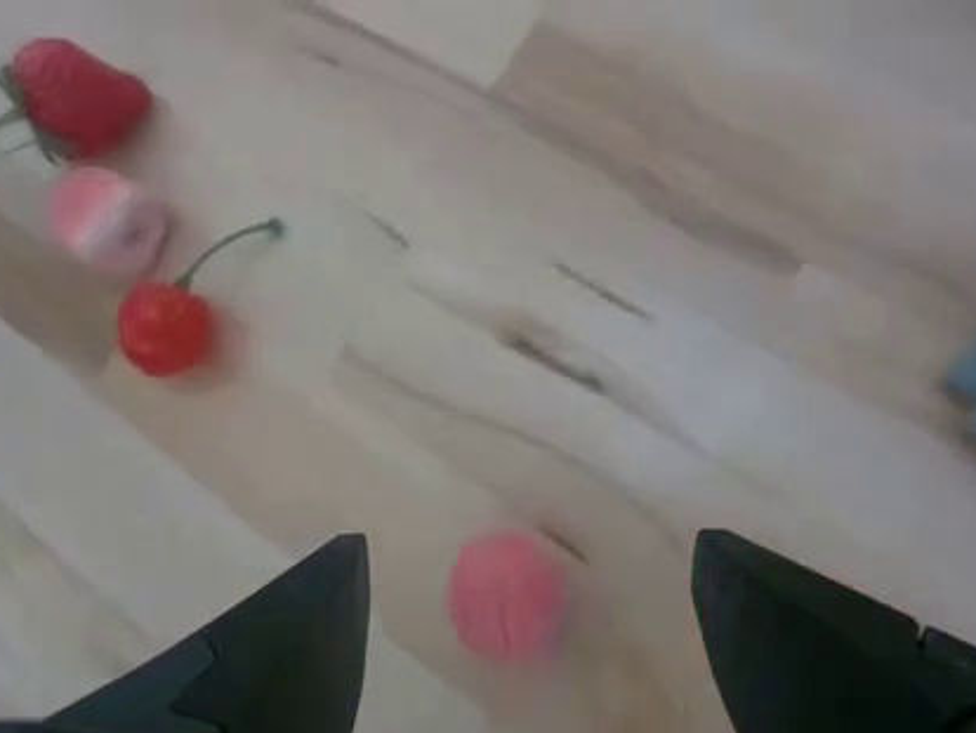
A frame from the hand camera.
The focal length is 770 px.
Q1. How far to go forward till I'm level with the strawberry?
A1. 13.6 centimeters

Q2. How far to go forward till I'm level with the cherry?
A2. 10.0 centimeters

Q3. Tell me the horizontal and vertical moves to align the end effector with the strawberry.
A3. 11.9 centimeters to the left, then 6.8 centimeters up

